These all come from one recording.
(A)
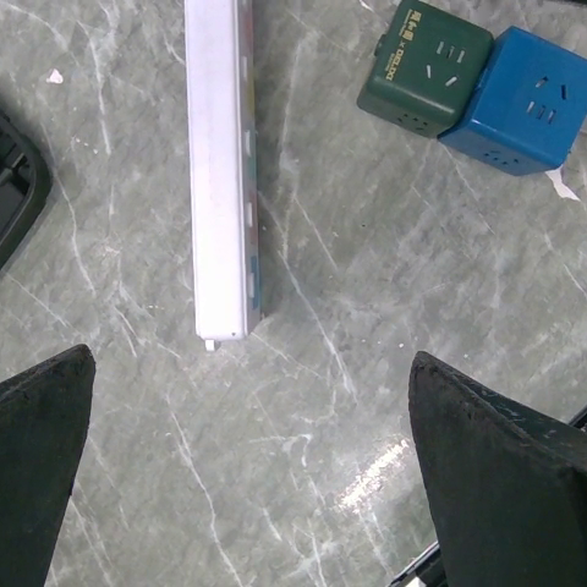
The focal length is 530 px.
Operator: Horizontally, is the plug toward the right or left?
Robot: right
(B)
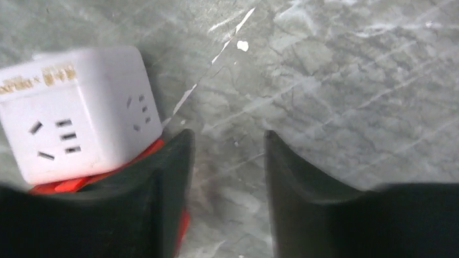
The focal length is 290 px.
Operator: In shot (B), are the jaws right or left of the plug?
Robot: right
